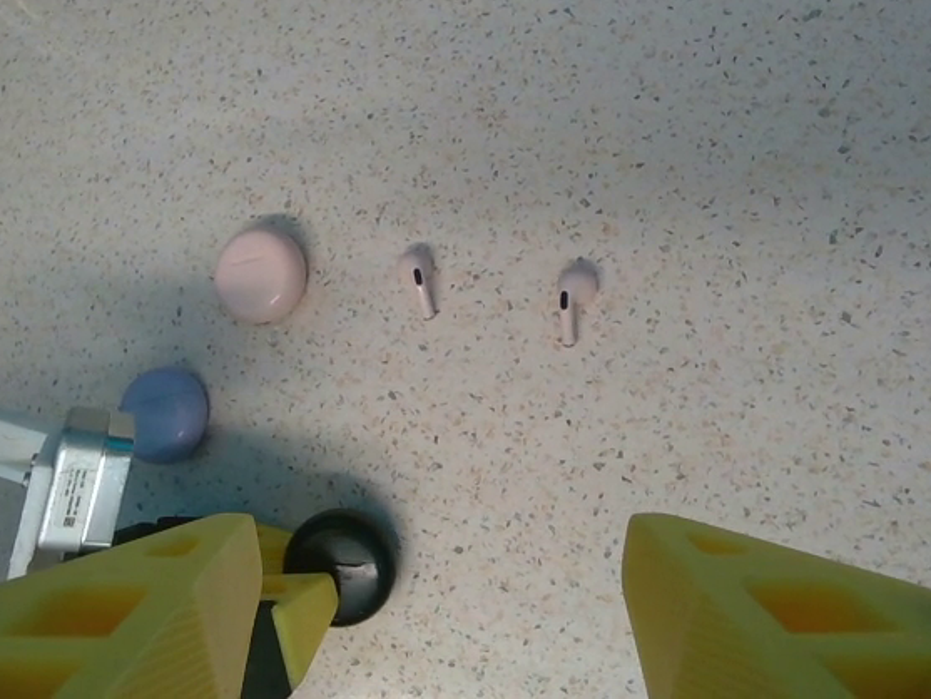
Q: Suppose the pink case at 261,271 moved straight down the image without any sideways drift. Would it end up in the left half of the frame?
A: Yes.
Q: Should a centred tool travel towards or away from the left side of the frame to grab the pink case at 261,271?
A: Towards.
